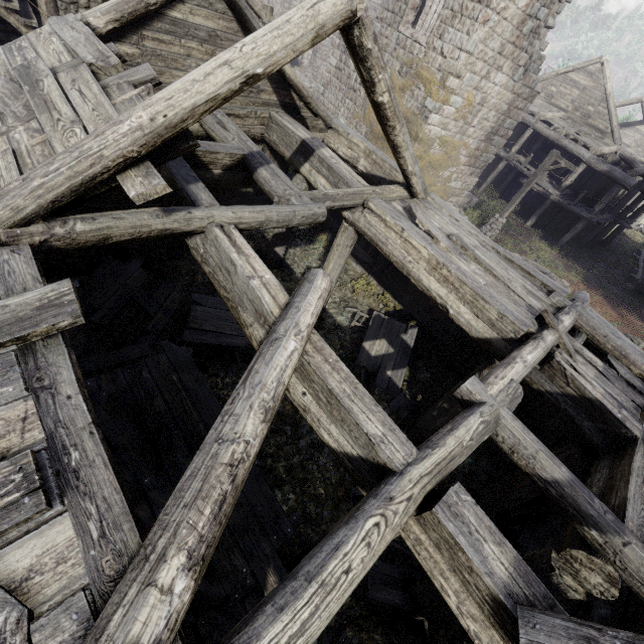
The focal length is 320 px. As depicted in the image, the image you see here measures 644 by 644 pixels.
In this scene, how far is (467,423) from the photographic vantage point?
3883mm

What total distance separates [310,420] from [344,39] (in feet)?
17.6

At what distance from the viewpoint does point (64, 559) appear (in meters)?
2.06

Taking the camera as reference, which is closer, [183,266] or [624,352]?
[624,352]

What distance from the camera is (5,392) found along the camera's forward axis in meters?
2.58

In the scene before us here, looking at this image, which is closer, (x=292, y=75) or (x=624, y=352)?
(x=624, y=352)

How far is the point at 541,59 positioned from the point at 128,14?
683 inches

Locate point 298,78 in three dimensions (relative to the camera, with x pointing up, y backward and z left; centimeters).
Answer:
(689, -913, 67)

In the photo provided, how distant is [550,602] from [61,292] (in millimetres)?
5260

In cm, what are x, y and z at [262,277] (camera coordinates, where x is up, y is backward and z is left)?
(62, -448, 83)

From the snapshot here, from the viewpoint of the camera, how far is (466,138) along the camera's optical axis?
49.9 feet

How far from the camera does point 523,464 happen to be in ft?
13.1

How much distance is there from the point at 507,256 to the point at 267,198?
8.27 metres

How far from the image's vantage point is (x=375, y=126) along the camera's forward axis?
1582 cm

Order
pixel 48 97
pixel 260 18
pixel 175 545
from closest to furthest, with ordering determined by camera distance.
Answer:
pixel 175 545
pixel 48 97
pixel 260 18

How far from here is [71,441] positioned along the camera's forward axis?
2525 mm

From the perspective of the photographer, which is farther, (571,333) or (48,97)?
(571,333)

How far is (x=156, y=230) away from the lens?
15.0 feet

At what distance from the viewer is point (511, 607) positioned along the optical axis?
2.71 meters

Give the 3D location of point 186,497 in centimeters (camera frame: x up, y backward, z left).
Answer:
(-119, -218, 92)

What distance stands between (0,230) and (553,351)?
8.28 metres

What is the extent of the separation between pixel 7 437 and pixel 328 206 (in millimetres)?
6253

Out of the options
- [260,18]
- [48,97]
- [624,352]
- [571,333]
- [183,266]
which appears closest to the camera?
[48,97]
